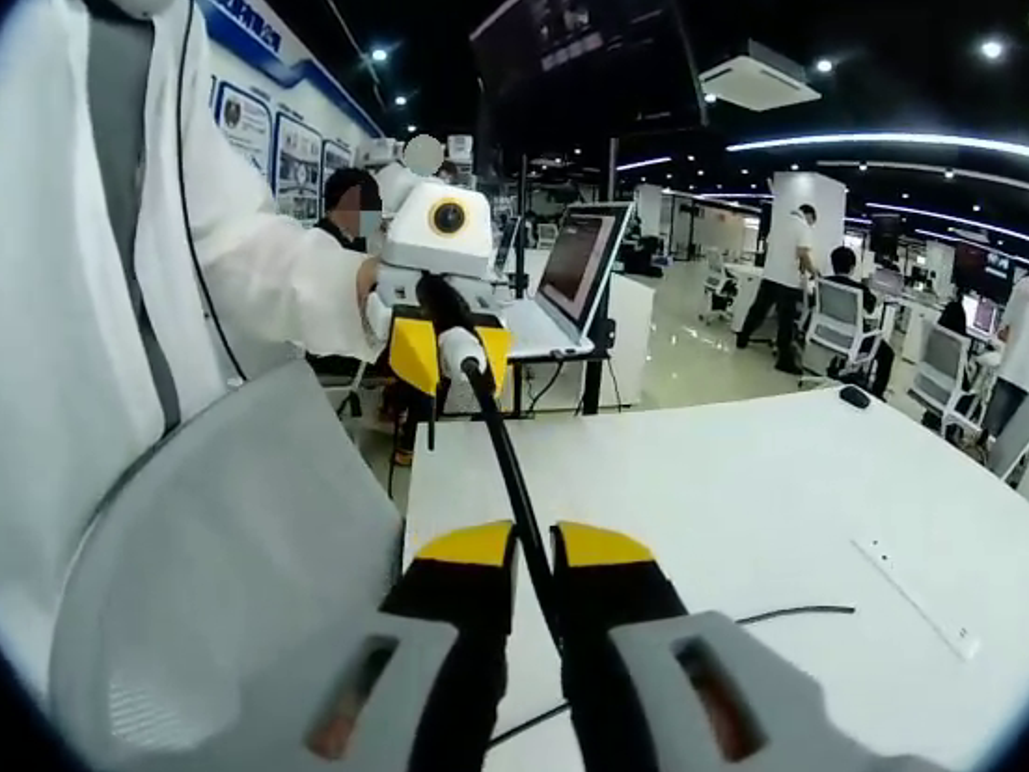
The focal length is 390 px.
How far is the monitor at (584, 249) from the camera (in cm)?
73.1
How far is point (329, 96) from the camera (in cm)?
244.4
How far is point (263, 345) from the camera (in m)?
0.315
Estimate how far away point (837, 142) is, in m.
3.579
